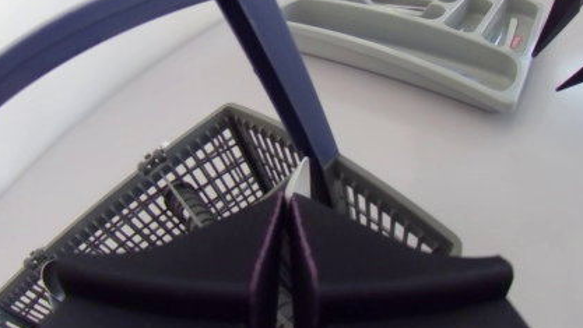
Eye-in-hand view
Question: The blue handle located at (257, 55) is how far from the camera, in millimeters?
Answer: 88 mm

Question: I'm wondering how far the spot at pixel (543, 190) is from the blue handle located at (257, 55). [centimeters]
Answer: 25.5 cm

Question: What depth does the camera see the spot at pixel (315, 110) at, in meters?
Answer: 0.107 m

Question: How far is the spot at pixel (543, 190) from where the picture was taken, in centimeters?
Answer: 20.3 cm

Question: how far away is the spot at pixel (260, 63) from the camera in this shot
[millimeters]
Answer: 90 mm

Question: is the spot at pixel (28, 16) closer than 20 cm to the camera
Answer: No

